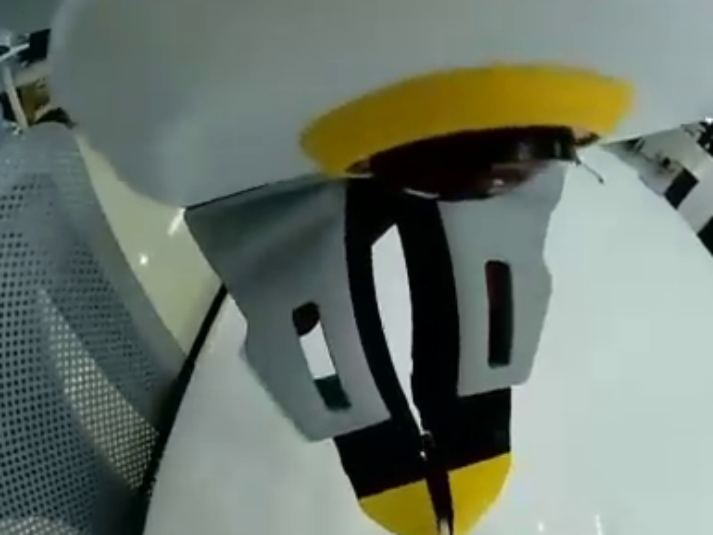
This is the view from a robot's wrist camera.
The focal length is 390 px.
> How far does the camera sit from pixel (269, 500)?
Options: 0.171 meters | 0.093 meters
0.171 meters
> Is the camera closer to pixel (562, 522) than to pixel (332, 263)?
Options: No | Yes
No
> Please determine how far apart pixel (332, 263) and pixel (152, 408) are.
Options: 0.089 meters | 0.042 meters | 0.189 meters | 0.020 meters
0.189 meters
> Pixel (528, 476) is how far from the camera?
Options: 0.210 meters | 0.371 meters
0.210 meters
